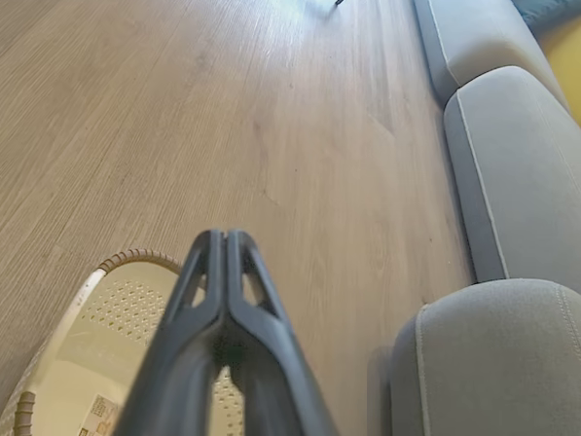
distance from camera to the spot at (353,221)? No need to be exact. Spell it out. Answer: one hundred eight centimetres
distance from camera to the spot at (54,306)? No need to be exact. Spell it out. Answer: fifty-three centimetres
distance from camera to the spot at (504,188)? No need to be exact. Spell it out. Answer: one hundred forty centimetres
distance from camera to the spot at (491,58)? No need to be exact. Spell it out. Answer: one hundred eighty-three centimetres
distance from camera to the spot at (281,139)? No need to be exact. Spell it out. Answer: one hundred three centimetres
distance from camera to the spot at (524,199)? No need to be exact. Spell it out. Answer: one hundred thirty-three centimetres
